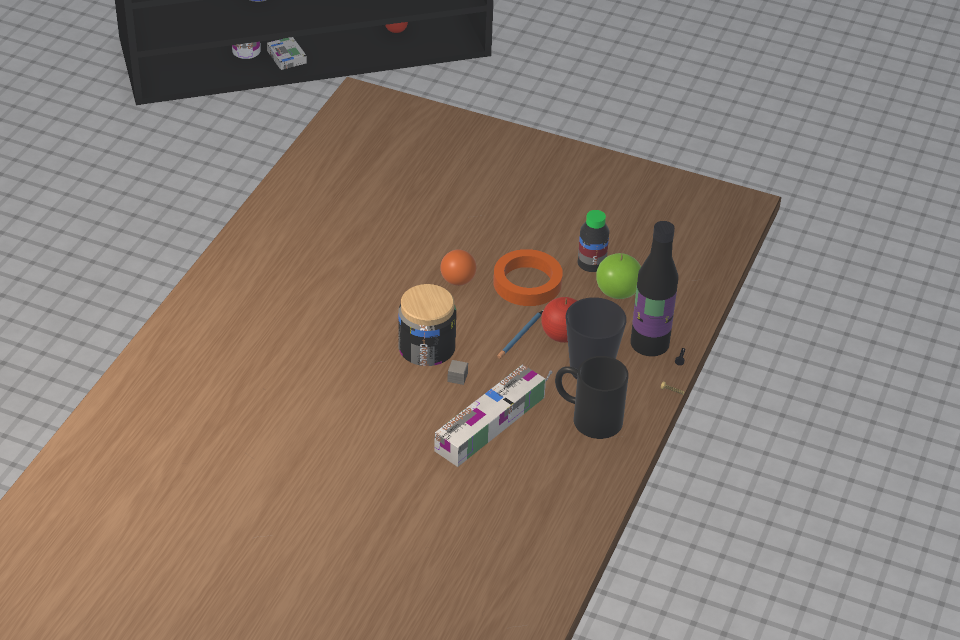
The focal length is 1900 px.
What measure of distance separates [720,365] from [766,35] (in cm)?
126.1

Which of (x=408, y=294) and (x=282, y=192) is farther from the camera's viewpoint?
(x=282, y=192)

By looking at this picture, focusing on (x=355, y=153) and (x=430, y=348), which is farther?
(x=355, y=153)

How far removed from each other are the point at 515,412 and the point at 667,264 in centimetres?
31.1

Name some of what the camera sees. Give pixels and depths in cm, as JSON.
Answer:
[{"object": "pen", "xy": [519, 335], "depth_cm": 290.3}]

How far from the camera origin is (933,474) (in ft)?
12.558

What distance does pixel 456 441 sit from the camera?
8.827ft

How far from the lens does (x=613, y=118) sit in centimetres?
466.9

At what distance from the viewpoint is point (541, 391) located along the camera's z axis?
2.798 metres

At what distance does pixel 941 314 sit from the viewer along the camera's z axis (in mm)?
4180

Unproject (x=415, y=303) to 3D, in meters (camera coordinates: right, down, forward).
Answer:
(-0.095, -0.024, 2.814)

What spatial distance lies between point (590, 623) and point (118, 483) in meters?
1.164

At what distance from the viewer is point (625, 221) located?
312.1 cm

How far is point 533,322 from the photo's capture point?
292.8 centimetres

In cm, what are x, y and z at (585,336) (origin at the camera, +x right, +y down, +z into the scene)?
(15.3, 2.4, 276.1)

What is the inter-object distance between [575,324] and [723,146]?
1.870m

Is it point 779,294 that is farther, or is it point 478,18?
point 478,18

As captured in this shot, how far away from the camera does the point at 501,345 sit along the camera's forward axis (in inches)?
114.04
